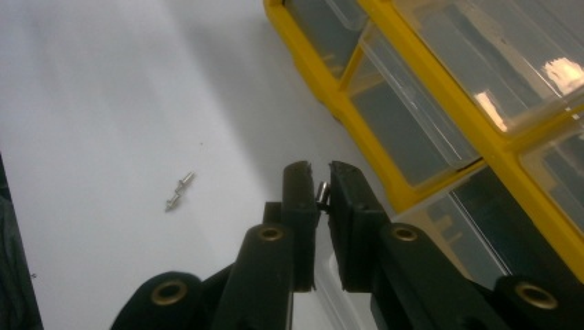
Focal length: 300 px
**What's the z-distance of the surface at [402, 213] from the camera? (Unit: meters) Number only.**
0.228

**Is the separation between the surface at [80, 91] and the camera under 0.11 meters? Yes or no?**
no

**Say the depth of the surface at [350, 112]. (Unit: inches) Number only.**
10.9

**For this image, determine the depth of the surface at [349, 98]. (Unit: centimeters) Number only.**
27.9

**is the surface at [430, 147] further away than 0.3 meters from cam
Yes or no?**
no

